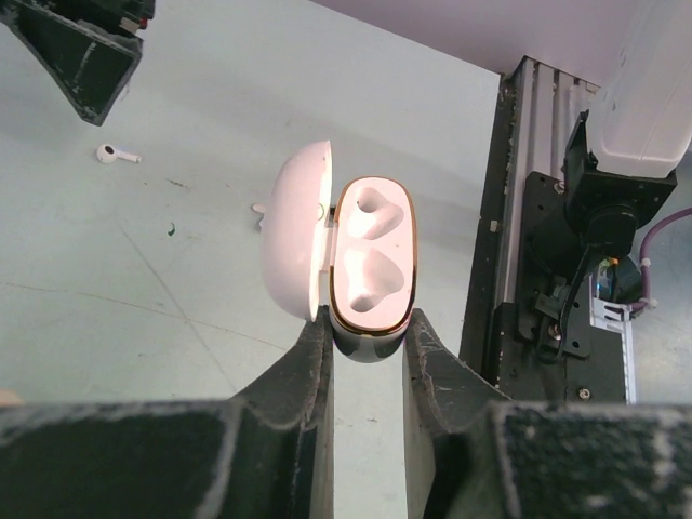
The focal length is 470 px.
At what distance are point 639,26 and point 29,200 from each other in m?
0.436

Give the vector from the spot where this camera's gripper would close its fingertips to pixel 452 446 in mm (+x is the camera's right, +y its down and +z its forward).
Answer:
(0, 0, -104)

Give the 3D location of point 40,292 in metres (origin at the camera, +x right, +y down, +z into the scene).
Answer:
(-0.212, 0.023, 0.340)

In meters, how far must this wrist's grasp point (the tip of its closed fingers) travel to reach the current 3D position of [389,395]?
0.215

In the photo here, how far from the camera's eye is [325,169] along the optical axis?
4.77 inches

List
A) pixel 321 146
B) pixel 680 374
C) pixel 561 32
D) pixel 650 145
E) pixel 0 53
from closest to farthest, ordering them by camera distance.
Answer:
1. pixel 321 146
2. pixel 650 145
3. pixel 680 374
4. pixel 0 53
5. pixel 561 32

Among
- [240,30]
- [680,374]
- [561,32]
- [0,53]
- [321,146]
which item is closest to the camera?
[321,146]

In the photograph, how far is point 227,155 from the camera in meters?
0.431

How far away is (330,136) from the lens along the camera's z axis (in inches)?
18.36

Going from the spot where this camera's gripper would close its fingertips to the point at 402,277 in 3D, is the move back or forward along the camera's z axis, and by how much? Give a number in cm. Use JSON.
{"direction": "back", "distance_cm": 3.2}

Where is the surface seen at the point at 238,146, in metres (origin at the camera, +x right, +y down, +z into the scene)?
(-0.098, -0.104, 0.438)

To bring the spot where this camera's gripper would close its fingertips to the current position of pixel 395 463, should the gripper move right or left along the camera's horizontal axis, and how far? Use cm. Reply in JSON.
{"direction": "right", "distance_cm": 2.5}

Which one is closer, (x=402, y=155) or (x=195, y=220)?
(x=195, y=220)

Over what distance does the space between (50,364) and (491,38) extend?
0.601 meters

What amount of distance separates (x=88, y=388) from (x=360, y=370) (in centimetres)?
18.3

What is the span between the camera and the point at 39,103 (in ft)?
1.382

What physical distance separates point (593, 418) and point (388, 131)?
0.478m

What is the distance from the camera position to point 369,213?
12.9 centimetres

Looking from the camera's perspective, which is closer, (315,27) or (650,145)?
(650,145)

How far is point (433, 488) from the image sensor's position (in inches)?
2.20

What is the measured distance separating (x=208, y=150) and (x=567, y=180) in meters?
0.309

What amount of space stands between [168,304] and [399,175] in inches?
9.53

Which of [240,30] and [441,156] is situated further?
[240,30]

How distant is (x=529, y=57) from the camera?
1.989 ft

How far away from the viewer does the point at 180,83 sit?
46.4 cm

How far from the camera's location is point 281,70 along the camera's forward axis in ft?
1.643

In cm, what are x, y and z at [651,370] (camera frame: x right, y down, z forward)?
(27.7, 10.1, 39.7)
